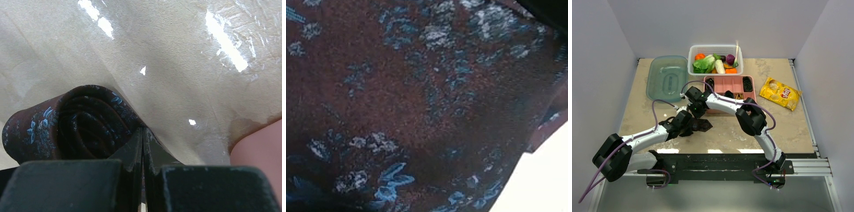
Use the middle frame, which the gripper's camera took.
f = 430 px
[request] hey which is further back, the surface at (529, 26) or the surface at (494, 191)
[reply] the surface at (494, 191)
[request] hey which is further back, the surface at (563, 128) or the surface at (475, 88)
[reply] the surface at (563, 128)
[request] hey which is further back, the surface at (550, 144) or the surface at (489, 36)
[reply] the surface at (550, 144)
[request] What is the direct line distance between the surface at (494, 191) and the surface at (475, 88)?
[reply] 0.032 meters
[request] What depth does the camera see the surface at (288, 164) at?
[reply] 0.089 meters
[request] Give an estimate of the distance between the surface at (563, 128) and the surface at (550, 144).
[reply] 0.008 meters
